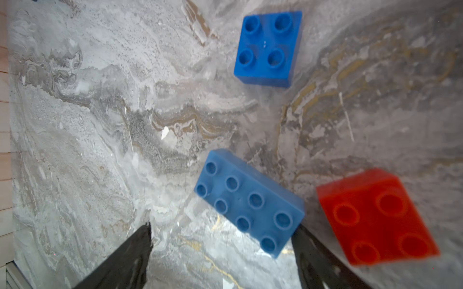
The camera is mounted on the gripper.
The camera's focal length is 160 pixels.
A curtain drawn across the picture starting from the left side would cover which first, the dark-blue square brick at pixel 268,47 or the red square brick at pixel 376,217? the dark-blue square brick
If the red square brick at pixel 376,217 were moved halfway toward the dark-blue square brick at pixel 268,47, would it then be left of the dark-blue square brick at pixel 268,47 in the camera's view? no
